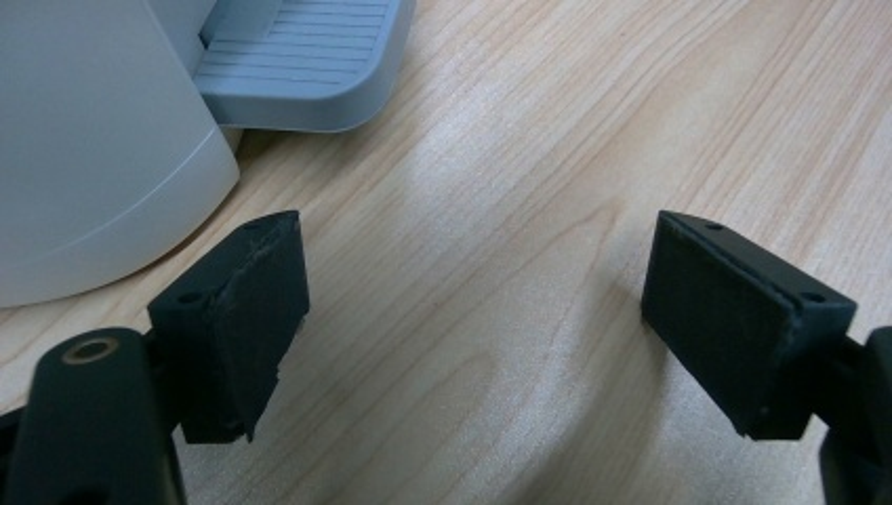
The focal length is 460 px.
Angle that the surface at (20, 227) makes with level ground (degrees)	86 degrees
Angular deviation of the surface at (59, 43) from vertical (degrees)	2 degrees
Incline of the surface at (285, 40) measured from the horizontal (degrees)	5 degrees
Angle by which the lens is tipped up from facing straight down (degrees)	25 degrees
